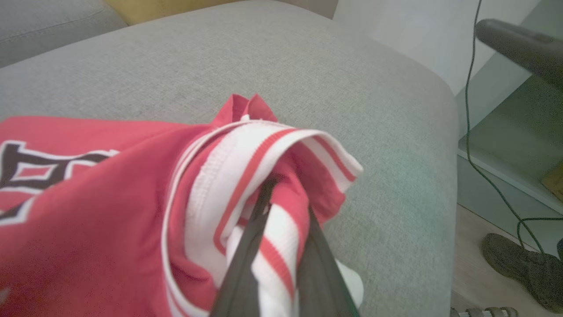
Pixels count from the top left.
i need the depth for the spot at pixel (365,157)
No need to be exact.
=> Close to 21 centimeters.
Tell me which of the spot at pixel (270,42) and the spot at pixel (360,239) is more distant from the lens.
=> I think the spot at pixel (270,42).
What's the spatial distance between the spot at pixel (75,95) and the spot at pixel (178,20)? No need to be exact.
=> approx 21 centimeters
